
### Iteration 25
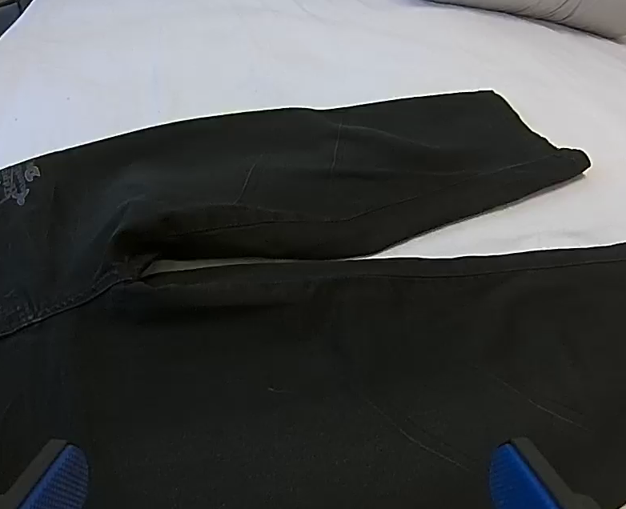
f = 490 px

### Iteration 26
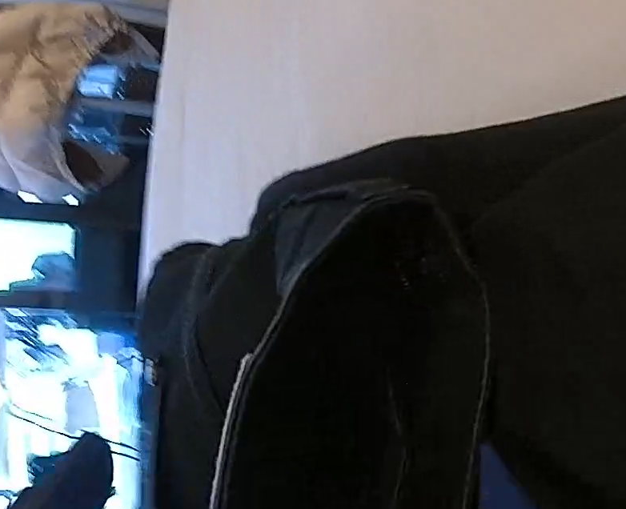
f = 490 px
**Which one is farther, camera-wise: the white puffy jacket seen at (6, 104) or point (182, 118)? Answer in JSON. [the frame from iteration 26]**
{"value": "white puffy jacket seen at (6, 104)"}

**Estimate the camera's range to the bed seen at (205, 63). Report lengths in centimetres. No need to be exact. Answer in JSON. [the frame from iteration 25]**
{"value_cm": 64}

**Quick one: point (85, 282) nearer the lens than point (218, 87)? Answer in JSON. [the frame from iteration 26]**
{"value": false}

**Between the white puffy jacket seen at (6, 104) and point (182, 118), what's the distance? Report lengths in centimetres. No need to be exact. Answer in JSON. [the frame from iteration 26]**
{"value_cm": 83}

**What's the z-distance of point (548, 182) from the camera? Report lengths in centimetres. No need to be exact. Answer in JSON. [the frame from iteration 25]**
{"value_cm": 40}

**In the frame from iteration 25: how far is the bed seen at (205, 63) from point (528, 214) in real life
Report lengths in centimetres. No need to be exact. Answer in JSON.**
{"value_cm": 48}

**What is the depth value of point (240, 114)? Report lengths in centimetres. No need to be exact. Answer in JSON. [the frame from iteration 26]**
{"value_cm": 32}

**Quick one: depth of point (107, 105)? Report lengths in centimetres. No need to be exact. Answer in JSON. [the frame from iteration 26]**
{"value_cm": 122}

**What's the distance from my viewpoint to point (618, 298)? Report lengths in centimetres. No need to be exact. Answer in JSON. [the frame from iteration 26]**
{"value_cm": 9}

